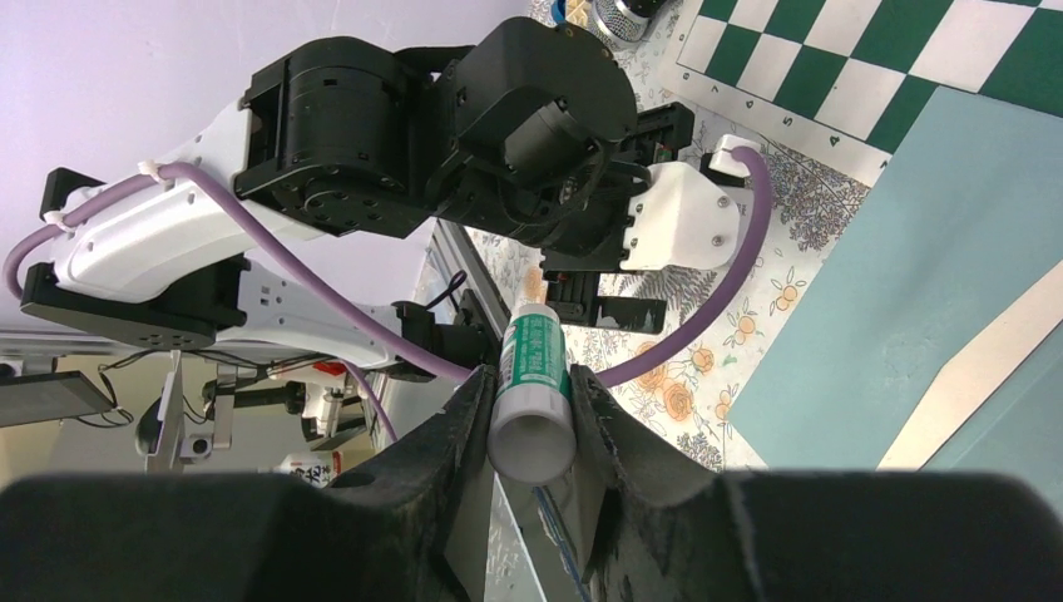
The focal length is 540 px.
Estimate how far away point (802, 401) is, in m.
0.314
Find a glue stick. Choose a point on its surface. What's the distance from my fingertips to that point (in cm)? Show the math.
Where the fingertips would meet: at (533, 374), depth ~ 14.9 cm
Glue stick: at (529, 435), depth ~ 11.5 cm
Forward = object depth - fingertip depth = 11.5 - 14.9 = -3.4 cm
Right of the fingertips ~ -0.1 cm
Down from the fingertips ~ 0.9 cm
Straight-line distance = sqrt(forward**2 + right**2 + down**2) = sqrt((-3.4)**2 + (-0.1)**2 + 0.9**2) = 3.5 cm
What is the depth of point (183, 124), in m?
0.697
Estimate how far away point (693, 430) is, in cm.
38.6
